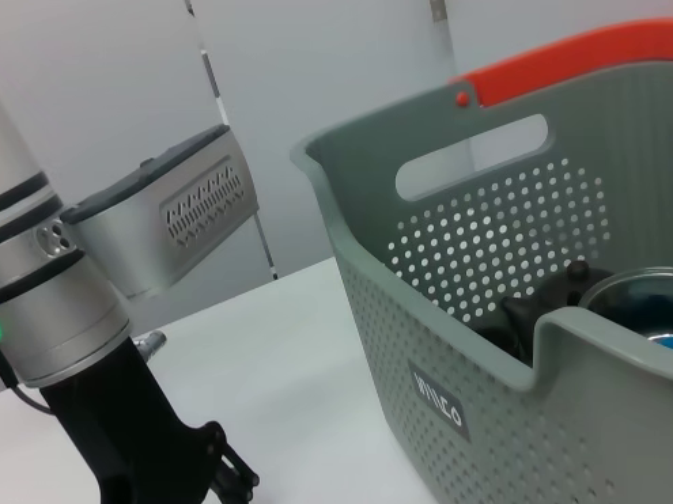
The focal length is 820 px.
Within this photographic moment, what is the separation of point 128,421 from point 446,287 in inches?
10.26

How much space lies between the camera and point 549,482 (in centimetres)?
29.5

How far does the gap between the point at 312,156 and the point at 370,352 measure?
119mm

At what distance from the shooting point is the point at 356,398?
0.578 m

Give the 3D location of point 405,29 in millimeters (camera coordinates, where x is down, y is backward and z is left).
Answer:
(-226, -848, -70)

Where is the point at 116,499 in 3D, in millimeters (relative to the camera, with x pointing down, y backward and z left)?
(113, -374, 101)

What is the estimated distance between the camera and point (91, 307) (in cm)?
34.9

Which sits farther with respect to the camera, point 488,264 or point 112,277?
point 488,264

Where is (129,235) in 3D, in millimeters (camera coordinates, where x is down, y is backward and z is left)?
(-6, -330, 83)

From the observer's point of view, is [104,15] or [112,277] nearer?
[112,277]

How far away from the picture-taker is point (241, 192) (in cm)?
38.7

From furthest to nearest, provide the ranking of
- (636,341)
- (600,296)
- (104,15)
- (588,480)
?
1. (104,15)
2. (600,296)
3. (588,480)
4. (636,341)

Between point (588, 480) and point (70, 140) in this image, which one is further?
point (70, 140)

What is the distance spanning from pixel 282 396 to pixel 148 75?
1.252 feet

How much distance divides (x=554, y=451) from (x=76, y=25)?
663mm

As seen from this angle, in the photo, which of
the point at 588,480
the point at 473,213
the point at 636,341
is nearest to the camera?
the point at 636,341

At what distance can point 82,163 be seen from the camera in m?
0.837

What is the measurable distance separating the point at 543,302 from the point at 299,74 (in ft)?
1.387

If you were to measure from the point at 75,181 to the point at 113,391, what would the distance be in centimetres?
53.0

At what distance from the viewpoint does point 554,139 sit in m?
0.552

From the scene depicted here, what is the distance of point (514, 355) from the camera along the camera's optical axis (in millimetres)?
543

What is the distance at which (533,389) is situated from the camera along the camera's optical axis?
26.6 centimetres

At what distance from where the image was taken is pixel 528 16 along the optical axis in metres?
0.679
